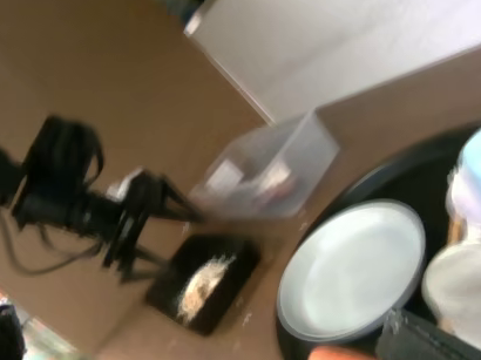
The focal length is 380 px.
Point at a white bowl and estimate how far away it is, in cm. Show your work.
Location: (351, 276)
Opposite edges: (290, 332), (416, 213)
Span in the image = √((416 − 290)² + (332 − 213)²) = 173 px
Real span ≈ 19.0 cm
Distance from the camera = focal length × real span ÷ span in the image = 380 × 19.0 ÷ 173 = 41.7 cm
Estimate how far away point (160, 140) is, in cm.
104.7
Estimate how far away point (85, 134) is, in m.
0.462
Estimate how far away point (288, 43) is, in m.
0.872
